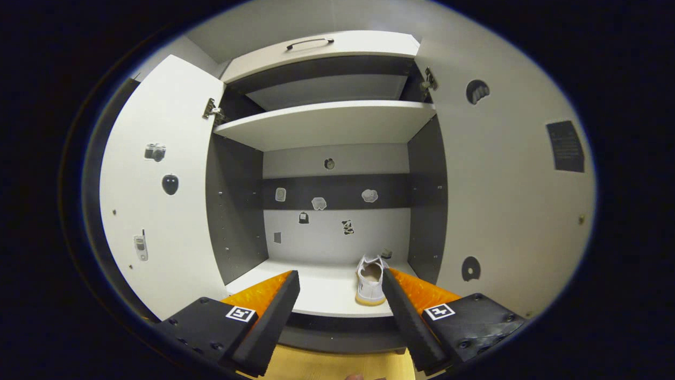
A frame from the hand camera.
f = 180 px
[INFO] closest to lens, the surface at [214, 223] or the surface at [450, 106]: The surface at [450, 106].
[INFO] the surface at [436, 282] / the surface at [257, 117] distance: 50 cm.
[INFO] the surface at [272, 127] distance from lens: 35 cm.
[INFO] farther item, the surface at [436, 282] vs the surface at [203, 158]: The surface at [203, 158].
